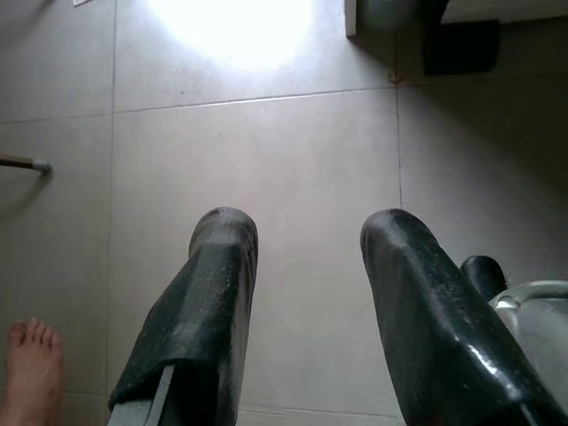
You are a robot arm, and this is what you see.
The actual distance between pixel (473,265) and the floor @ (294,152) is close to 367 millimetres.
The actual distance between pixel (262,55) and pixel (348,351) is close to 576 millimetres.
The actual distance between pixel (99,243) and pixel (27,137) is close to 320 millimetres.
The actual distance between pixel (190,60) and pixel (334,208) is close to 418 millimetres.
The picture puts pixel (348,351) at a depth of 632 millimetres.
